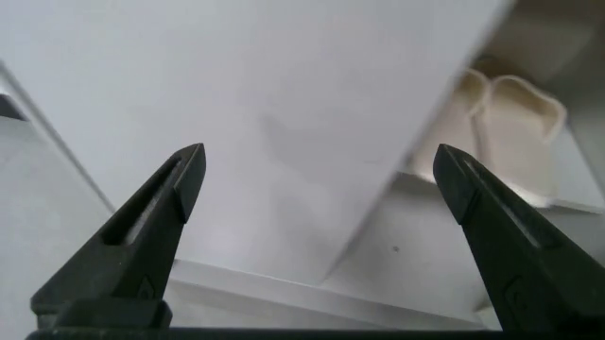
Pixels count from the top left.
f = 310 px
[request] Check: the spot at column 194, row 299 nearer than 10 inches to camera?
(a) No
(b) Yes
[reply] (a) No
